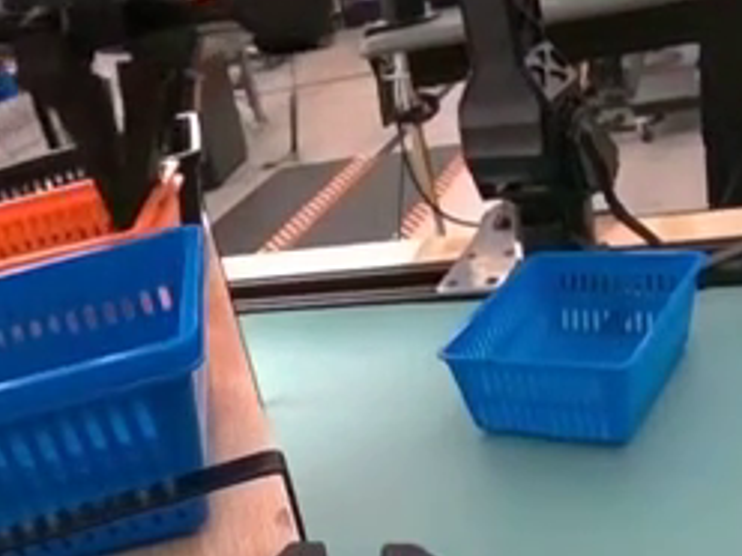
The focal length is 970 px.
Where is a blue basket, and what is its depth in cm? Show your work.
Location: (560, 390)
Edge pixels: (447, 348), (683, 348)
Size in pixels = 683 - 447 = 236 px
Real size ~ 13.5 cm
Distance from the camera = focal length * real size / size in pixels = 970 * 13.5 / 236 = 55.5 cm
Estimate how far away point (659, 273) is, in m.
0.589
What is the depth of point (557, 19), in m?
0.957
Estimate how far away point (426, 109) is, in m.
1.121
